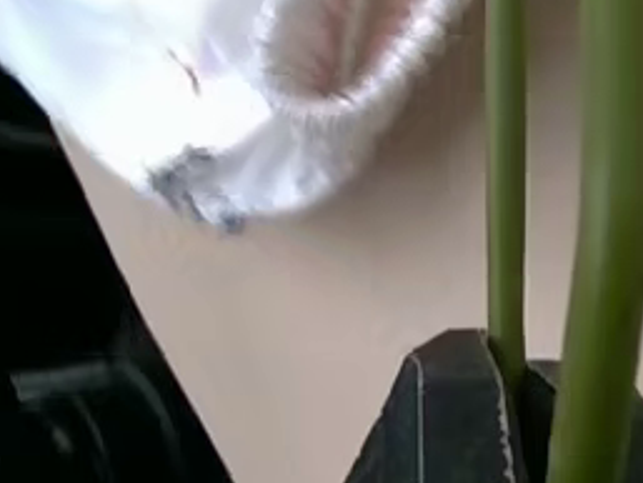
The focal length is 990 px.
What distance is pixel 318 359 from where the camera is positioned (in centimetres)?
18.3

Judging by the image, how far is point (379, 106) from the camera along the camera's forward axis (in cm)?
14.7

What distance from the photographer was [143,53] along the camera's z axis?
21.9 centimetres

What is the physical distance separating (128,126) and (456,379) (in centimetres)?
15.3

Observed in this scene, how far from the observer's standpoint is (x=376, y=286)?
162mm

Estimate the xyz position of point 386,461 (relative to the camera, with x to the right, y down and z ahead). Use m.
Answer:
(0.005, 0.016, 0.071)

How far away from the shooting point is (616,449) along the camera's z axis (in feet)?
0.190

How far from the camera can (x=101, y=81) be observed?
236 mm

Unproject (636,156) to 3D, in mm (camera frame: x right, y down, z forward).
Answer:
(17, -5, 53)

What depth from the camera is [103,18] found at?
235 millimetres

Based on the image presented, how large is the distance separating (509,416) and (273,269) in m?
0.123

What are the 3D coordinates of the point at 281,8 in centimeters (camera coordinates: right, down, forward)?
(-0.6, -3.7, 16.1)

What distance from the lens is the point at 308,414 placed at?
189 millimetres

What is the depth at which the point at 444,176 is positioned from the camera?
14.5 cm
